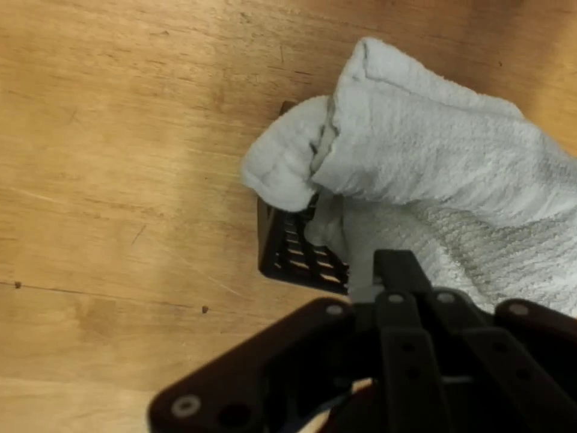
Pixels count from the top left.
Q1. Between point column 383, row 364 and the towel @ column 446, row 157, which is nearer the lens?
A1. point column 383, row 364

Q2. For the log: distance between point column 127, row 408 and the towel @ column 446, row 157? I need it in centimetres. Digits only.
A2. 32.5

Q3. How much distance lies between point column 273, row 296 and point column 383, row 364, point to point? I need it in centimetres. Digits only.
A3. 26.8

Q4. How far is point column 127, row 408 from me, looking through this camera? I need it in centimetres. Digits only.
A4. 36.5

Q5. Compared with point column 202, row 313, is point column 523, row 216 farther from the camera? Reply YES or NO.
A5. NO

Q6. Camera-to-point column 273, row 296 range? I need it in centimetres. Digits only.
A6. 34.8

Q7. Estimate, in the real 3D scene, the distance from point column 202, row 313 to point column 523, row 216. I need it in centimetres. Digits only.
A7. 24.5

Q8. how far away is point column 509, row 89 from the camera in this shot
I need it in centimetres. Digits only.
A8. 31.7

